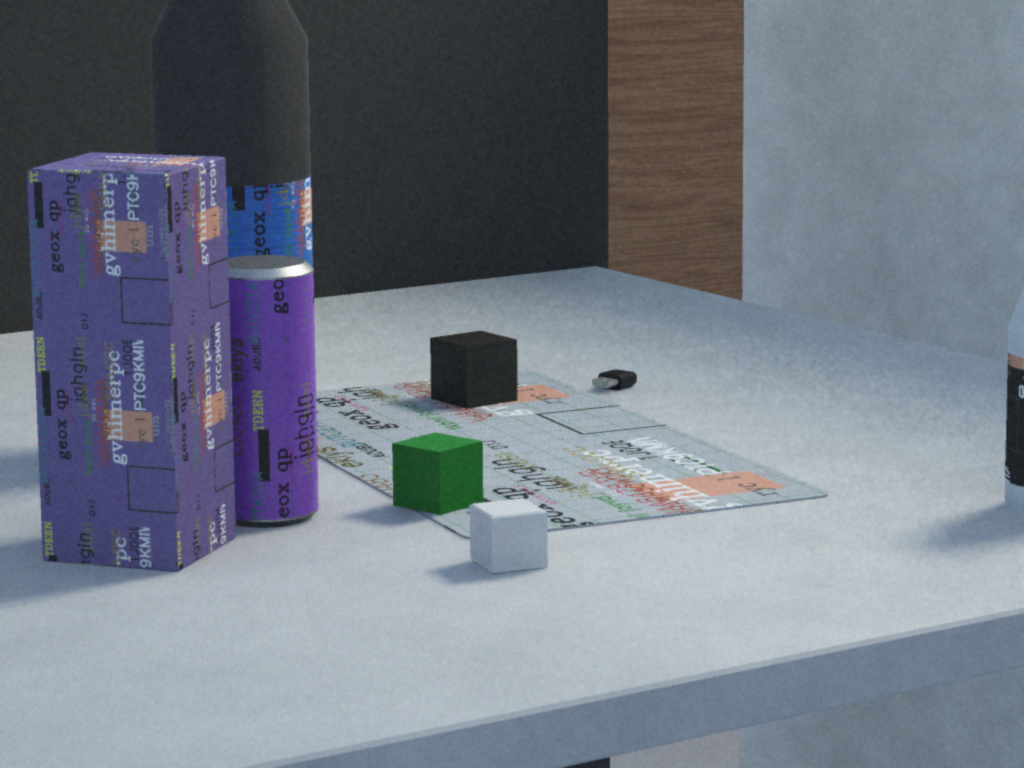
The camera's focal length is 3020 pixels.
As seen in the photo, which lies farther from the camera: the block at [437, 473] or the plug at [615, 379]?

the plug

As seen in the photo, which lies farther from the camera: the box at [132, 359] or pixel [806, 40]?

pixel [806, 40]

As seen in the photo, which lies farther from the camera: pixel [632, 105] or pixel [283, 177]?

pixel [632, 105]

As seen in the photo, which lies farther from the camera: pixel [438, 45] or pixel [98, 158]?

pixel [438, 45]

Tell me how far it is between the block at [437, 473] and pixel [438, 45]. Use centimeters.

74 cm

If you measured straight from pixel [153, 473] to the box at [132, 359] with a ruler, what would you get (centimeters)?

6 cm

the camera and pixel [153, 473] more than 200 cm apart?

no

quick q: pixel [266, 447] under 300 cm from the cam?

yes

